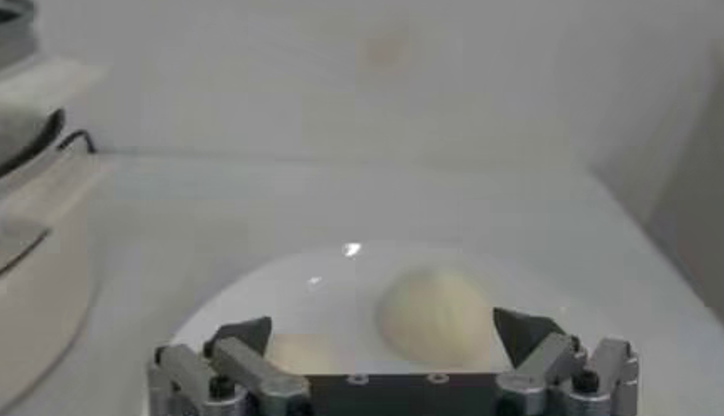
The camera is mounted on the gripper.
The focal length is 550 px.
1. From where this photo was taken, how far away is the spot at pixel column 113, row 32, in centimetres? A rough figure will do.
58
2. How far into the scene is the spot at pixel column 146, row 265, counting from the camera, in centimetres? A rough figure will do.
44
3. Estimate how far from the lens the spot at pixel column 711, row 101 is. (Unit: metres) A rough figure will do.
0.61
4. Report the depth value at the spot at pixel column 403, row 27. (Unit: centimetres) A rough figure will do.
58
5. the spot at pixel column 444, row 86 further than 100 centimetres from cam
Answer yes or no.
No
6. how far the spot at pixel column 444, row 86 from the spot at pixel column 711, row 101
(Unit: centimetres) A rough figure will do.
30
